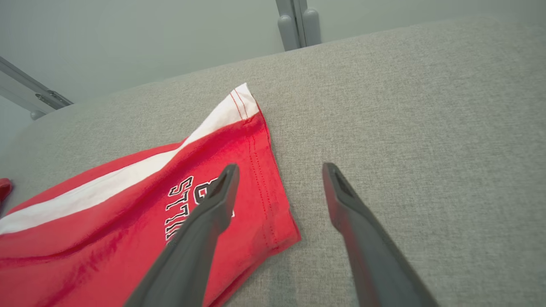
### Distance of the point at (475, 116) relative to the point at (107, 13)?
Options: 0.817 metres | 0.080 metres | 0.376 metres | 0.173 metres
0.817 metres

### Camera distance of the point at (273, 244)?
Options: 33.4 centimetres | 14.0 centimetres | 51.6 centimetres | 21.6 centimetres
14.0 centimetres

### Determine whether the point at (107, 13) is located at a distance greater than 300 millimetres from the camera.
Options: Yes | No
Yes

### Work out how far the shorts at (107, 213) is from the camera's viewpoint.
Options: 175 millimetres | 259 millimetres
175 millimetres

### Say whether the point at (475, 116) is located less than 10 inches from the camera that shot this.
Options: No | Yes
Yes

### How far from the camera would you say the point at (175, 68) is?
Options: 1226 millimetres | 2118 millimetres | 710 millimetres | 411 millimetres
710 millimetres

